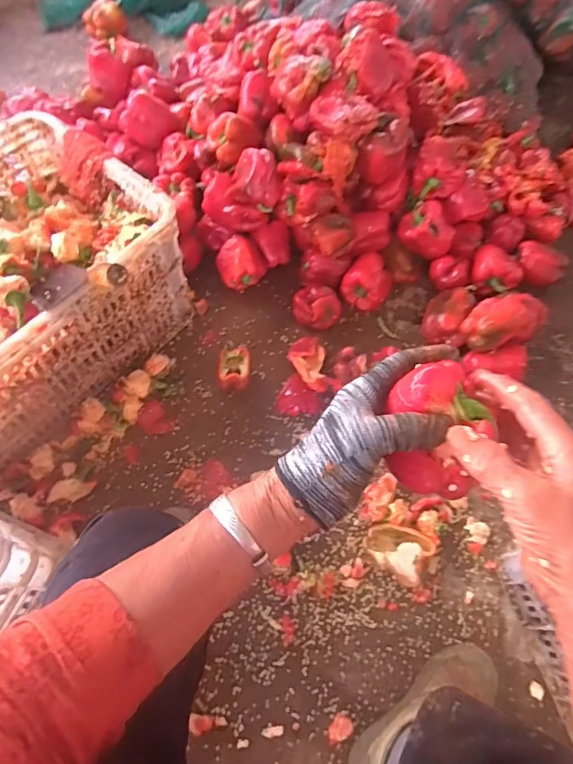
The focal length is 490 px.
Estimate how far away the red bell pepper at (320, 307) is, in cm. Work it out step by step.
Edges: (292, 307), (341, 307)
Physical span ~ 10.1 cm
Span in pixels = 341 - 292 = 49 px
Distance = focal length * physical span / span in pixels = 490 * 10.1 / 49 = 101.0 cm
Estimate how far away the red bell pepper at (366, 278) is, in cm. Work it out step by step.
Edges: (367, 253), (367, 312)
Physical span ~ 12.3 cm
Span in pixels = 312 - 253 = 59 px
Distance = focal length * physical span / span in pixels = 490 * 12.3 / 59 = 102.2 cm
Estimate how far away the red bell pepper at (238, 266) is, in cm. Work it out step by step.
Edges: (227, 239), (254, 286)
Physical span ~ 11.1 cm
Span in pixels = sqrt((254 - 227)**2 + (286 - 239)**2) = 54 px
Distance = focal length * physical span / span in pixels = 490 * 11.1 / 54 = 100.7 cm
